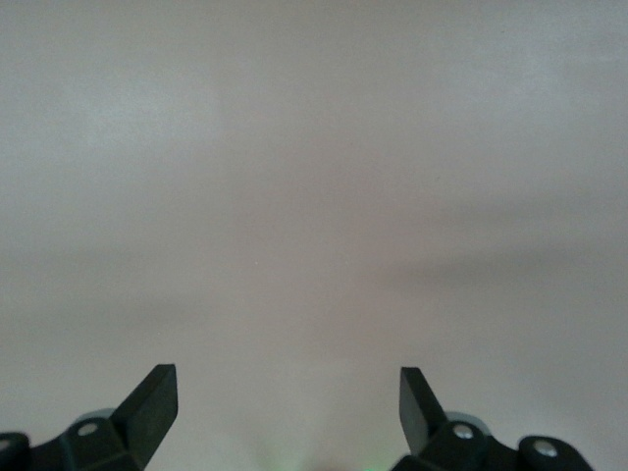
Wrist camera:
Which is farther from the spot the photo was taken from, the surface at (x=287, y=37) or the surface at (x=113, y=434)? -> The surface at (x=287, y=37).
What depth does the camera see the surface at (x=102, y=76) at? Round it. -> Approximately 50 cm.
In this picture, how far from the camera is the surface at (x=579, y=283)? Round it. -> Approximately 56 cm.
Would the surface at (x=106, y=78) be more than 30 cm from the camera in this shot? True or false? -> True.
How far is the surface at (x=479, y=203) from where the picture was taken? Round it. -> Approximately 53 cm.
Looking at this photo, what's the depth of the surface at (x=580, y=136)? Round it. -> Approximately 51 cm.
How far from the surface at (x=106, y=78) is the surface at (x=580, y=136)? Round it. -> Approximately 64 cm.
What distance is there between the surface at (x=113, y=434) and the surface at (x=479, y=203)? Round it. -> Approximately 52 cm.
